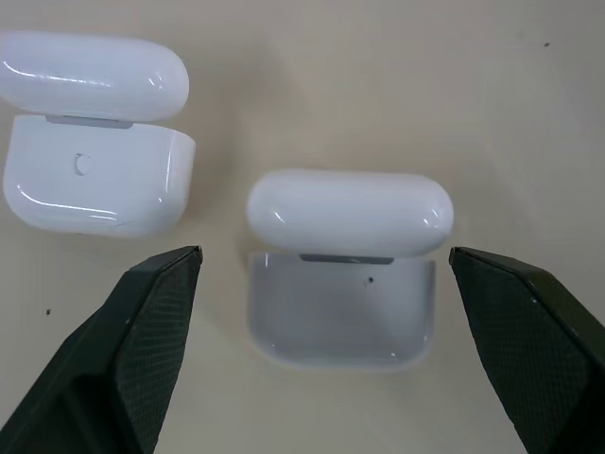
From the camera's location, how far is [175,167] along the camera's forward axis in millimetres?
93

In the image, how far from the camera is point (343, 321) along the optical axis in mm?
94

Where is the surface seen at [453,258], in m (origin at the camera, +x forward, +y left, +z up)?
(0.091, -0.038, -0.007)

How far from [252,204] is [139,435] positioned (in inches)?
1.94

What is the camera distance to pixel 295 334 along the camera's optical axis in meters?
0.10

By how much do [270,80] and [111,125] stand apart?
0.05 metres

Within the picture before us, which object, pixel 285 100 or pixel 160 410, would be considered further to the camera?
pixel 285 100

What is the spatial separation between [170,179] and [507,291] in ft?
0.26

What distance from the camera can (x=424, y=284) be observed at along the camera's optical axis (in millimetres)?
101

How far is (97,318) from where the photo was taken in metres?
0.06

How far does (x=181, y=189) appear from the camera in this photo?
0.311 ft

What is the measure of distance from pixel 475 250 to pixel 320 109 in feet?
0.20

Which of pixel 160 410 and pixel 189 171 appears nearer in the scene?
pixel 160 410

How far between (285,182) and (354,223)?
0.059ft

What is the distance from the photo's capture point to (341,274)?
0.316 feet

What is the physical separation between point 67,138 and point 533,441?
12.2cm

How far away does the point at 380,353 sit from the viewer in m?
0.09

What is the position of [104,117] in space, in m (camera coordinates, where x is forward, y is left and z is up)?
(0.093, 0.049, 0.028)

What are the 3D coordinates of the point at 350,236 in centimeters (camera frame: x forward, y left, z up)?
(8.4, -1.1, -0.2)

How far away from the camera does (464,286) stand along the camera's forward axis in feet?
0.29

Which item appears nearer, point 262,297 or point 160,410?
point 160,410
